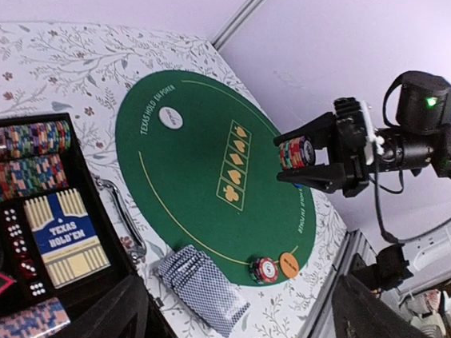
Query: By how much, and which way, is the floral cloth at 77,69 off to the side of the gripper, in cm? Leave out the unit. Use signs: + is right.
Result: -27.0
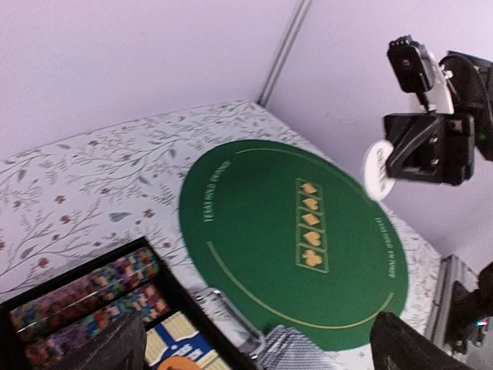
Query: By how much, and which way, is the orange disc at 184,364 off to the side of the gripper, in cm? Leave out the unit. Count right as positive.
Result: -7.4
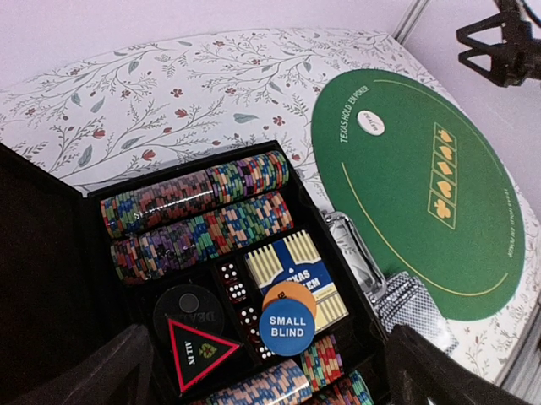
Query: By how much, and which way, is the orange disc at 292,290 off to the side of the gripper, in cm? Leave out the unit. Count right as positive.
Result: +2.0
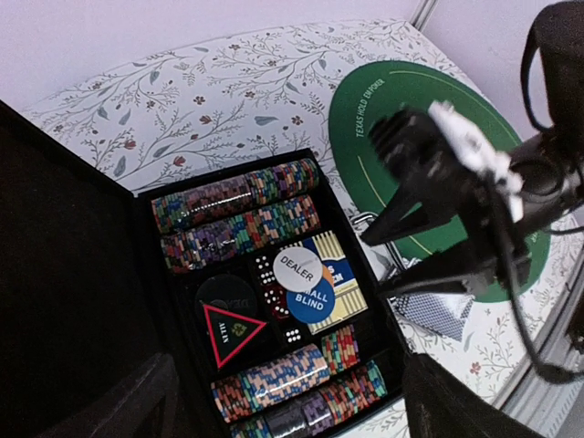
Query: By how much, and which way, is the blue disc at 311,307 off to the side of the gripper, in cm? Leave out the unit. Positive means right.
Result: +2.0
